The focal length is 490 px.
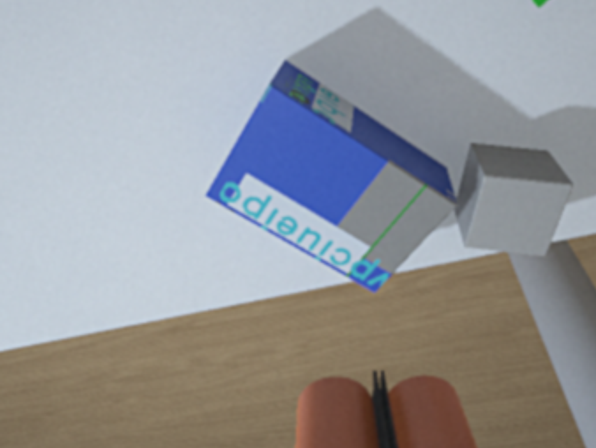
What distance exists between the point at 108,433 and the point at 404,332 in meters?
0.974

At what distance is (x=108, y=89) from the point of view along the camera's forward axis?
22.9 cm

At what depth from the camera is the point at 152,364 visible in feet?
4.308

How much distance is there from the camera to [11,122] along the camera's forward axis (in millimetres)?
245

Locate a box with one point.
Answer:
[332, 180]

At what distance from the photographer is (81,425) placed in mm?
1500

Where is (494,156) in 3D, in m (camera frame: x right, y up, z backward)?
(0.084, 0.029, -0.206)

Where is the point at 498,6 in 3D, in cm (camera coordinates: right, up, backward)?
(7.8, 8.4, -18.9)

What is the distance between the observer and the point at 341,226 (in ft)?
0.678

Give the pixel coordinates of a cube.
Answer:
[510, 198]

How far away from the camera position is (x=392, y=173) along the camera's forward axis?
19.1 cm

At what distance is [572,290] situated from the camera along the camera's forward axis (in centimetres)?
63.1

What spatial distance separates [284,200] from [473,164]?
3.24 inches

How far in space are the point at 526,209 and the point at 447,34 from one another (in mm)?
77

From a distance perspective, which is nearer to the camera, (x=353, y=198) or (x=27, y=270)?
(x=353, y=198)

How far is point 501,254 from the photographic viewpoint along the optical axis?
99.9 centimetres

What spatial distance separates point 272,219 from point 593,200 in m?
0.150
